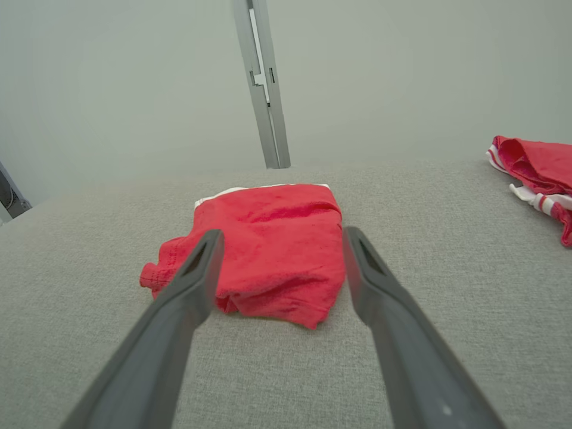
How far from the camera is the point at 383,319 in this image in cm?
7.5

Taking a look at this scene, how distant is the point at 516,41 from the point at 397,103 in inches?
10.32

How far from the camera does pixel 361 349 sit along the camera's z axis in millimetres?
206

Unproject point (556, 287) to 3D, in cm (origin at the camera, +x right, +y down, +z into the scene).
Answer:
(20.1, 5.4, 22.2)

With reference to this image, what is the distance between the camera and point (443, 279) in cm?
24.3

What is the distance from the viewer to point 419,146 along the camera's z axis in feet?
2.545

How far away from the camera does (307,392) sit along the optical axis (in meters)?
0.190

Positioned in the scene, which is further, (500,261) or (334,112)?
(334,112)

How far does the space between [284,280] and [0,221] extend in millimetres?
1114

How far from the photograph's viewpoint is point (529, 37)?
617mm

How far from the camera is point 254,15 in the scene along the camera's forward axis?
67.5cm

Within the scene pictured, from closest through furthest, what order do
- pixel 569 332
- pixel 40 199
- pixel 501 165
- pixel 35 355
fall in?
pixel 569 332 → pixel 35 355 → pixel 501 165 → pixel 40 199

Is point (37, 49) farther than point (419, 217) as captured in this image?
Yes

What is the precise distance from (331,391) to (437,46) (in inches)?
29.01

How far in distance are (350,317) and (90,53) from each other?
957mm

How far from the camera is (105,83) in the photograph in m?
0.811

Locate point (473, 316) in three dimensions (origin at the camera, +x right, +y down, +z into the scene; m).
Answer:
(0.134, 0.072, 0.214)

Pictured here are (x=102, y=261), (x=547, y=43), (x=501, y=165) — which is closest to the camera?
(x=102, y=261)

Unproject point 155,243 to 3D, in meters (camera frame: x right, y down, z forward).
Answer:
(-0.158, 0.035, 0.349)

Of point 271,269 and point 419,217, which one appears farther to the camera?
point 419,217

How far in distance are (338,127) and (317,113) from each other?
64 millimetres

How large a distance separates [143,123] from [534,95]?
100.4 cm

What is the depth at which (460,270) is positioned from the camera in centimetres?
24.8
